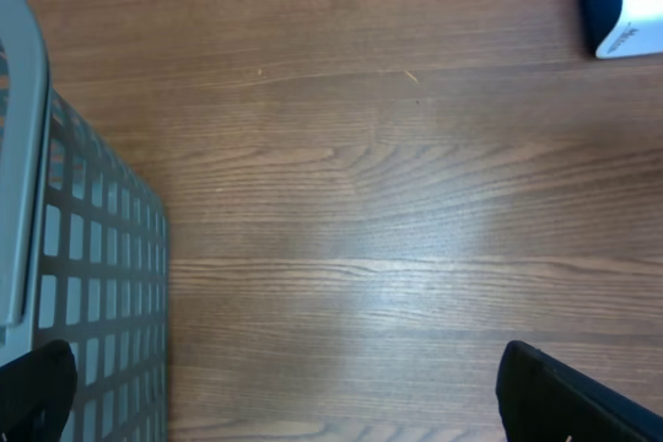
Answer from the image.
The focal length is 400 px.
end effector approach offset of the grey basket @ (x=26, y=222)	7 cm
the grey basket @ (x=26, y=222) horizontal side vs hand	Left
